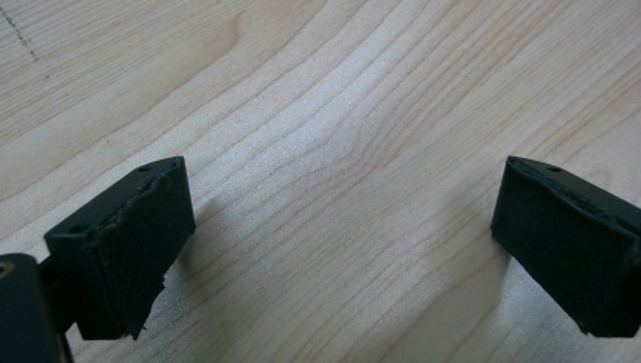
> How far is the surface at (x=549, y=340) from where the picture was taken? A rough figure will do. Say it as you would aloud.
three inches
> How far is the surface at (x=407, y=179) from where the picture was taken? A rough figure will do. Say it as you would aloud.
four inches
> How far is the surface at (x=172, y=312) from where the picture was taken? A rough figure will do. Say it as you would aloud.
four inches
> How far is the surface at (x=392, y=116) from where the picture was taken? A rough figure will do. Say it as you would aloud.
five inches
